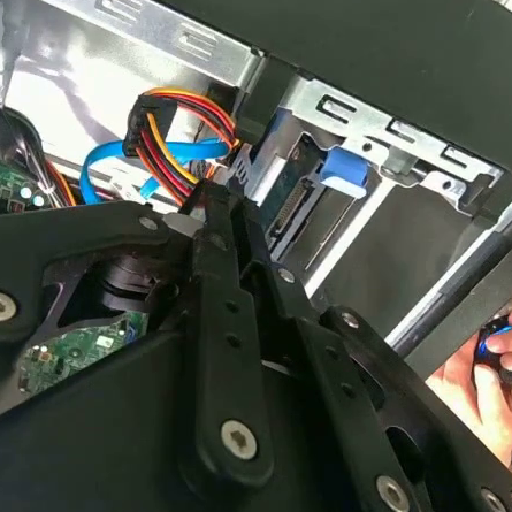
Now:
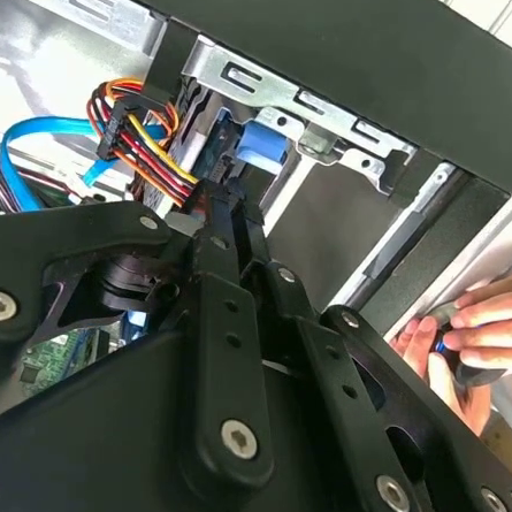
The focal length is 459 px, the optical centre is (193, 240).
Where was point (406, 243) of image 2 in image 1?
[485, 262]
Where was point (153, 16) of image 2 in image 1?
[253, 53]
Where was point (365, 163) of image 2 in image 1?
[446, 185]
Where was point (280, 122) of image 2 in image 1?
[365, 148]
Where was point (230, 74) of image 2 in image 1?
[325, 106]
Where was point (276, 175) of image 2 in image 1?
[355, 197]
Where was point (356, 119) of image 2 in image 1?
[445, 145]
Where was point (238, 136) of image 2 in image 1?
[321, 161]
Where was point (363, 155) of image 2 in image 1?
[445, 178]
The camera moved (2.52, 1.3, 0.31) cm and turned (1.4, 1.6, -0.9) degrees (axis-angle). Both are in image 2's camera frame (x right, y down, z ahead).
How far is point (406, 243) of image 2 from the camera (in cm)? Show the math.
Match in image 1: (485, 262)
Lens distortion: small
Corrected for the turn = (485, 262) rotated by (-1.4, -1.6, 0.9) degrees = (467, 277)
Shift in x = 467 - 406 = 61 px
Pixels from centre = 467 - 193 = 274 px
Depth = (focal length * move right - pixels from centre * move ahead) / shift = (459 * 2.52 - 274 * 0.31) / 61 = (1156.68 - 84.94) / 61 = 1071.74 / 61 = 17.6 cm
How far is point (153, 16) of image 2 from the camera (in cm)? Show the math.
Match in image 1: (253, 53)
Lens distortion: small
Corrected for the turn = (253, 53) rotated by (-1.4, -1.6, 0.9) degrees = (242, 67)
Shift in x = 242 - 153 = 89 px
Pixels from centre = 242 - 193 = 49 px
Depth = (focal length * move right - pixels from centre * move ahead) / shift = (459 * 2.52 - 49 * 0.31) / 89 = (1156.68 - 15.19) / 89 = 1141.49 / 89 = 12.8 cm
